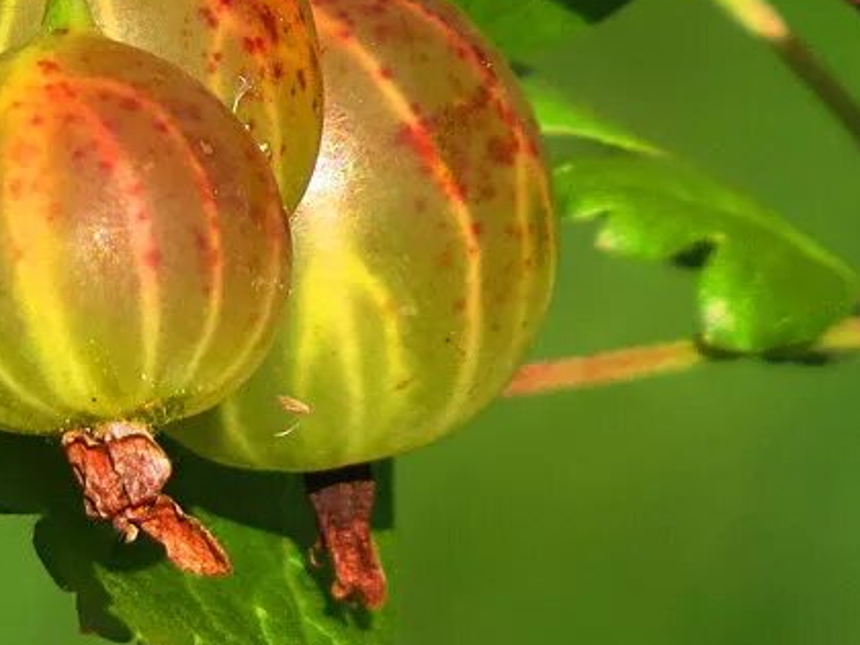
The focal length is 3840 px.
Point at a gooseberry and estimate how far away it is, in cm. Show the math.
Position in the image: (398, 240)
Endpoints: (342, 467), (445, 1)
Size in pixels = √((445 - 342)² + (467 - 1)²) = 477 px
Actual size ≈ 1.6 cm
Depth = focal length × actual size / size in pixels = 3840 × 1.6 / 477 = 12.9 cm
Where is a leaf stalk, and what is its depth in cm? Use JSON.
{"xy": [854, 115], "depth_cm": 17.0}
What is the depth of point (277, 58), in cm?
12.8
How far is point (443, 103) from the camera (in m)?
0.13
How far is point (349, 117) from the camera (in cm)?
13.2
